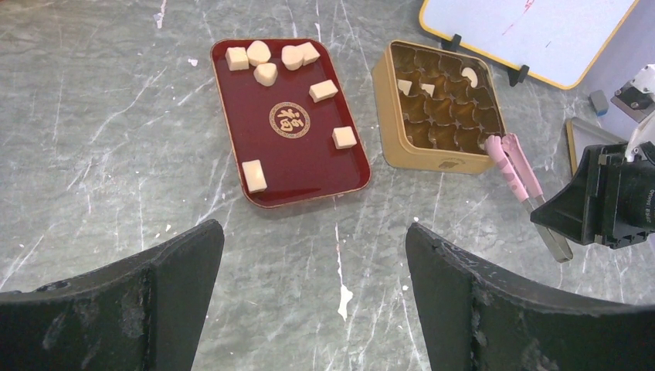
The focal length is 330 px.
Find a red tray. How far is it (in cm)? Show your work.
Location: (312, 170)
Edge pixels: (228, 130), (345, 101)
Apparent size = sqrt((345 - 228)^2 + (130 - 101)^2) = 121 px
True size: about 16.5 cm
Depth = focal length * true size / apparent size = 330 * 16.5 / 121 = 45.0 cm
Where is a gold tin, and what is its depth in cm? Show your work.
Location: (437, 127)
Edge pixels: (376, 102), (500, 112)
Apparent size = sqrt((500 - 376)^2 + (112 - 102)^2) = 124 px
True size: about 19.2 cm
Depth = focal length * true size / apparent size = 330 * 19.2 / 124 = 51.1 cm
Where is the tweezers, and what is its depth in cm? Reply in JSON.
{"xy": [501, 147], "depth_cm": 44.7}
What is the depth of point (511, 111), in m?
0.60
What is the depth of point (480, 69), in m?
0.54
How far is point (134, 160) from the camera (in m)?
0.37
